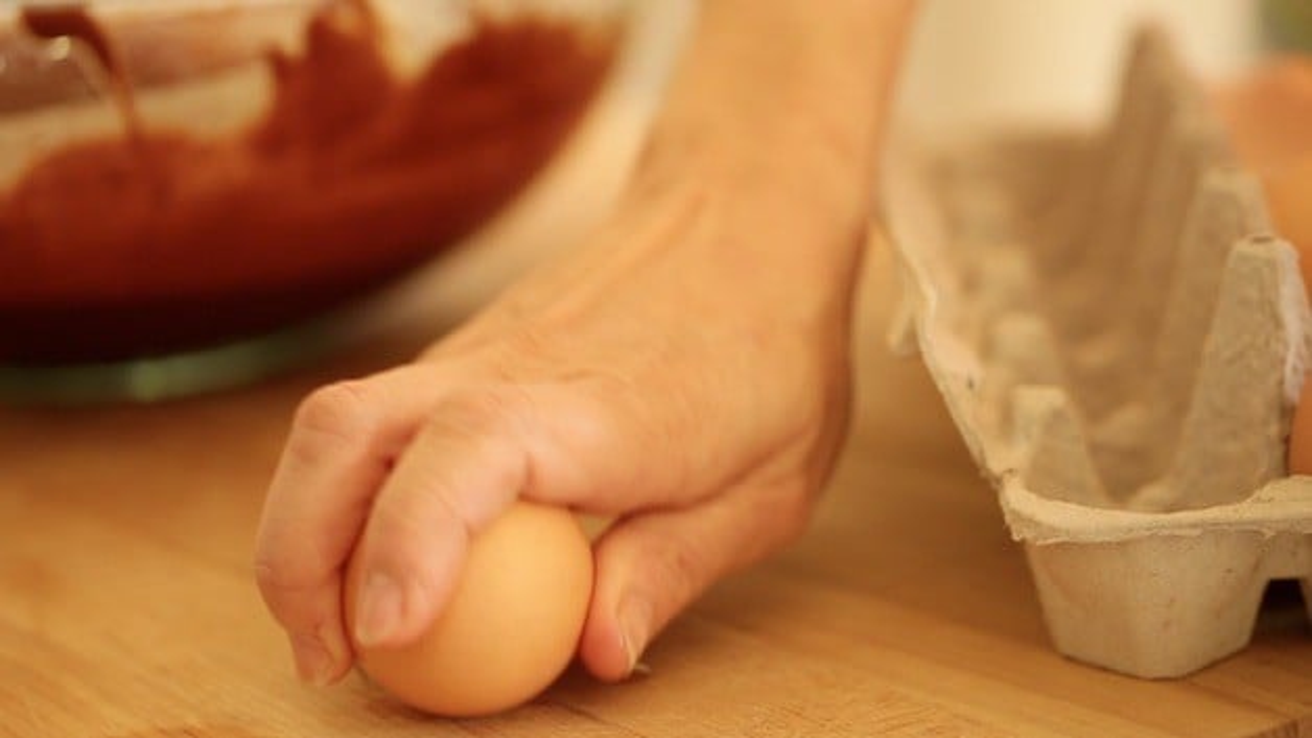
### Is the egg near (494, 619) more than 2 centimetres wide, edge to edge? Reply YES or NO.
YES.

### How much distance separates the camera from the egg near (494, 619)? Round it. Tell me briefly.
The depth is 52 centimetres.

